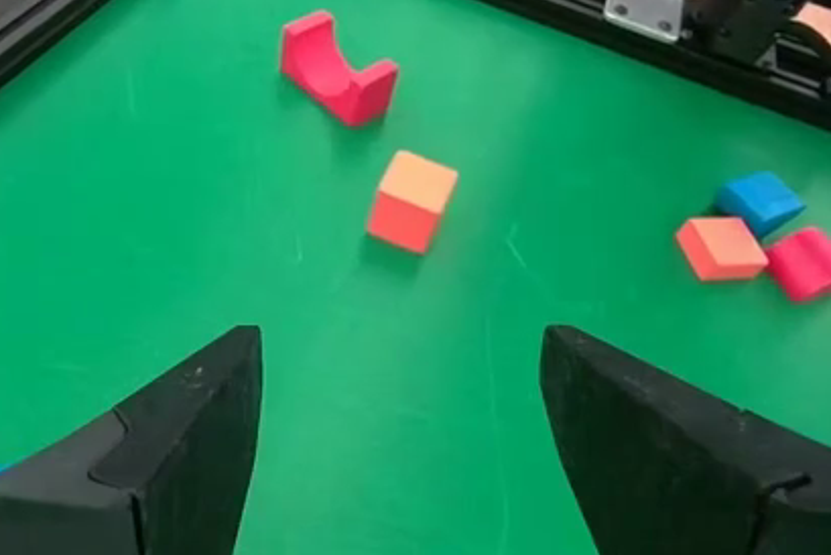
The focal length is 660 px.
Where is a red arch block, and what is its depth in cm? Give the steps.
Pixel: (336, 70)
Edge pixels: (285, 28), (387, 108)
Size in pixels = √((387 - 285)² + (108 - 28)²) = 130 px
True size ≈ 7.1 cm
Distance from the camera = focal length × true size / size in pixels = 660 × 7.1 / 130 = 36.0 cm
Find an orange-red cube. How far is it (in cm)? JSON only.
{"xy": [411, 200], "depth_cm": 29.4}
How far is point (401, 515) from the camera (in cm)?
24.0
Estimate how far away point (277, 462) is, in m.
0.245
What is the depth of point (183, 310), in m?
0.279
